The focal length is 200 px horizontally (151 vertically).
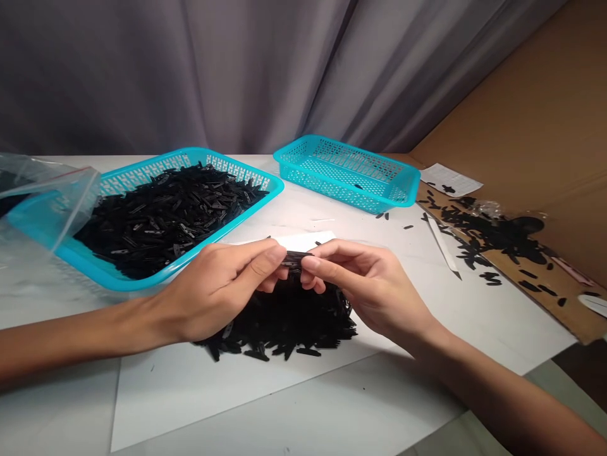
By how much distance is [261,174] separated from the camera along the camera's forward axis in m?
0.32

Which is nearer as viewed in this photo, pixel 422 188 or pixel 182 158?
pixel 182 158

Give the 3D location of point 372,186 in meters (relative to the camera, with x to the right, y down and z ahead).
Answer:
(0.158, -0.130, 0.489)

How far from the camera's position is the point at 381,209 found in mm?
414

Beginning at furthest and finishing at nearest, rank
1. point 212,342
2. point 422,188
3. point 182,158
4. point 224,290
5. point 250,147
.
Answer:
1. point 422,188
2. point 250,147
3. point 182,158
4. point 212,342
5. point 224,290

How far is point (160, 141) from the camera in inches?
14.57

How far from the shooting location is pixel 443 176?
0.57 m

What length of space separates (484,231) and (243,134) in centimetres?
57.7

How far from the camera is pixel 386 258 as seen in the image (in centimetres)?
17.8

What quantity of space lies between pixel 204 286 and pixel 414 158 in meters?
0.73

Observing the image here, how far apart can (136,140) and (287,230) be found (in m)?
0.40

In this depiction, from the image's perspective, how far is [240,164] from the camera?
322 mm

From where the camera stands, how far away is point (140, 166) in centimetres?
25.7

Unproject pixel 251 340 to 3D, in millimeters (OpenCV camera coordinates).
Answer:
(-56, 157, 207)

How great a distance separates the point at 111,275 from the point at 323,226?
0.29 metres

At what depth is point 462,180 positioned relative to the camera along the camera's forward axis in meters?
0.55

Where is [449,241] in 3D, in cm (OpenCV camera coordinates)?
(26.5, 3.3, 41.3)

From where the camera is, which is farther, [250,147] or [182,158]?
[250,147]

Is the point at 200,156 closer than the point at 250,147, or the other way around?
the point at 200,156

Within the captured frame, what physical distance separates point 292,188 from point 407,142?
17.70 inches

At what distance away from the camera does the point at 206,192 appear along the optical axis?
265 millimetres

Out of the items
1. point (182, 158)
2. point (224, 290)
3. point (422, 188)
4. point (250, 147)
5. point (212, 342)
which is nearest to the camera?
point (224, 290)

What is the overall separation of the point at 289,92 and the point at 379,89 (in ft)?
0.61
